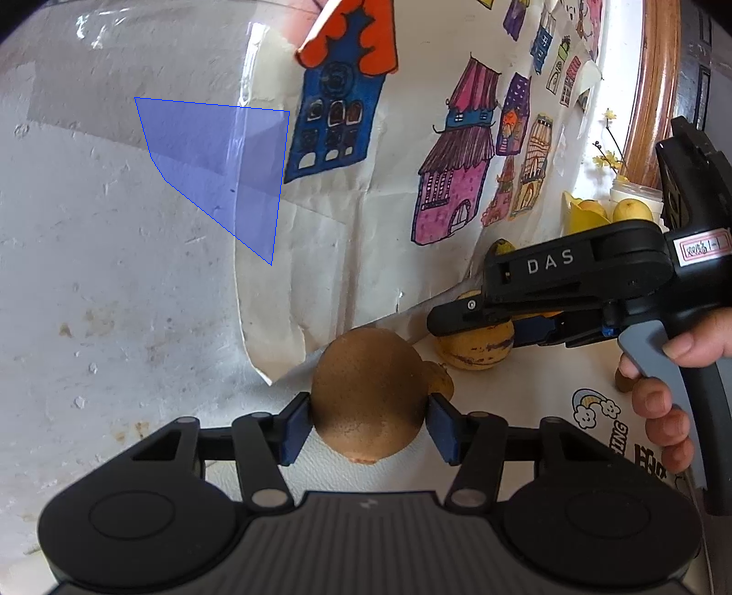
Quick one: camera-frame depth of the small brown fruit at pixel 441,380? about 17.5 cm
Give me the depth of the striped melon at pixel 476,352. about 19.8 cm
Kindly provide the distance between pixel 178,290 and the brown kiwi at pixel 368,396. about 7.9 cm
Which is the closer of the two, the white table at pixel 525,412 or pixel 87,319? pixel 87,319
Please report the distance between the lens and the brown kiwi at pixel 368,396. about 12.9 cm
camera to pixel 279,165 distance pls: about 9.5 cm
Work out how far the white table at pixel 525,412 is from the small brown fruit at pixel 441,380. about 7.1 cm
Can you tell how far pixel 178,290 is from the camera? about 9.2 cm
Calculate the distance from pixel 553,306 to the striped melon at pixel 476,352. about 7.2 cm
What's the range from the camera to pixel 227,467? about 13.0 cm
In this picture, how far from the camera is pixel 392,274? about 16.9 cm
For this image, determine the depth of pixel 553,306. about 13.4 cm
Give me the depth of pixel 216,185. about 8.5 cm
